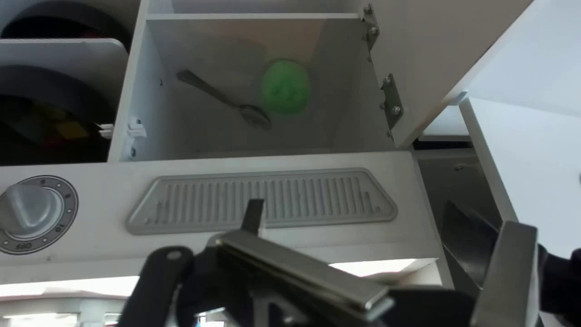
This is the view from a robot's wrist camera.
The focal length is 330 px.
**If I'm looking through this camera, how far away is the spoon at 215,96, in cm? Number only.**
44.9

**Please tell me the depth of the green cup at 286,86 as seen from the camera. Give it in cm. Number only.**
39.0

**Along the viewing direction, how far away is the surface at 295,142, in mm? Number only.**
566

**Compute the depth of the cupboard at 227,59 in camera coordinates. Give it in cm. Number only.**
40.2

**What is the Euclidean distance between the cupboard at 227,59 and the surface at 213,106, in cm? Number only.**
8.9

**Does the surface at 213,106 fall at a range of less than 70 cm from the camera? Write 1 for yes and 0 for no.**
1

